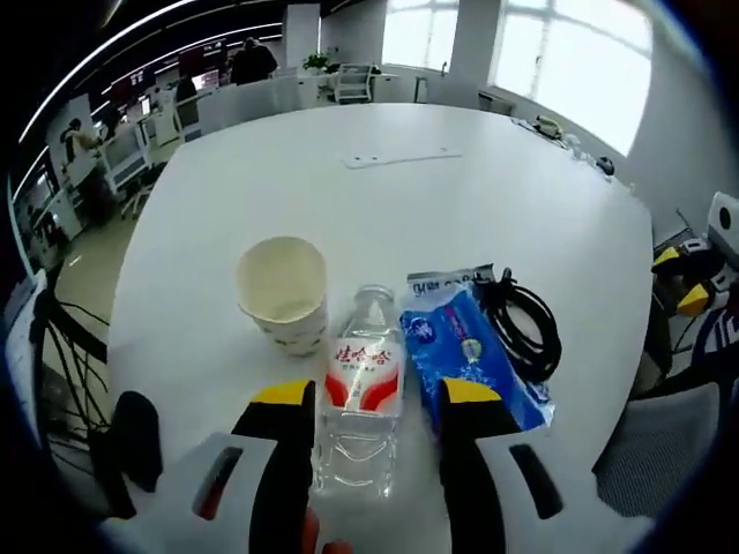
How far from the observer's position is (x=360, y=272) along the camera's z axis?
25.6cm

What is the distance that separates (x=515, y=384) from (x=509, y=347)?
0.162 ft

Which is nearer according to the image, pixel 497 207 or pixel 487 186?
pixel 497 207

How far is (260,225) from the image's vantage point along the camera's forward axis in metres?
0.295

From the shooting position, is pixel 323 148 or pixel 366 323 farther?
pixel 323 148

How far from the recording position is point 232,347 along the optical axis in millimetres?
187

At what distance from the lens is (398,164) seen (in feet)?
1.425

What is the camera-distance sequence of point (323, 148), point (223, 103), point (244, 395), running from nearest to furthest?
1. point (244, 395)
2. point (323, 148)
3. point (223, 103)

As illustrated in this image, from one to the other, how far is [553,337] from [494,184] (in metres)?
0.341

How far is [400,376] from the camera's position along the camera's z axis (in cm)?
14.2

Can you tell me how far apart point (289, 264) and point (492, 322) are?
0.597 ft

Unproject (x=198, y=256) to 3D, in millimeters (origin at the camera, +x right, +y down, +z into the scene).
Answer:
(-231, -23, 253)

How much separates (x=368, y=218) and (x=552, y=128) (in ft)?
5.332

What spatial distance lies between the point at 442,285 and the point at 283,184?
0.999 feet

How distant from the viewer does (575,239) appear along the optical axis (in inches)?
13.62

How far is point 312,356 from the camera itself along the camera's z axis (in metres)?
0.194

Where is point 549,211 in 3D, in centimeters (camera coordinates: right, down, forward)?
(35.0, -12.8, 39.4)

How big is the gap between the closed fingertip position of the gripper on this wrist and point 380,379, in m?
0.017

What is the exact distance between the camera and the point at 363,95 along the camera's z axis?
2.584 meters

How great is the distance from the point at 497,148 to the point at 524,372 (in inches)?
26.73

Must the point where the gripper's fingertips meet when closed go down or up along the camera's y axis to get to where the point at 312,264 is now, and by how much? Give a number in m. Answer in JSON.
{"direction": "up", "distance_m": 0.058}

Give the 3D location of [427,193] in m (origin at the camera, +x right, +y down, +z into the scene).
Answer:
(0.082, -0.130, 0.371)

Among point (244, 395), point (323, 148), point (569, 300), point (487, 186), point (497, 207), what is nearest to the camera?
point (244, 395)

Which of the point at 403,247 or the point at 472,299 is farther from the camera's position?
the point at 403,247

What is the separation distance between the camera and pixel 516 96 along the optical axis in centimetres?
174.0

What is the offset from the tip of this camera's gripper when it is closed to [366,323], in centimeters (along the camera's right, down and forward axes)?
(-0.5, -1.7, 4.1)

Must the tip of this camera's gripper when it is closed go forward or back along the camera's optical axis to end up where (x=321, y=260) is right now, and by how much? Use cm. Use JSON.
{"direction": "forward", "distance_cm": 4.0}
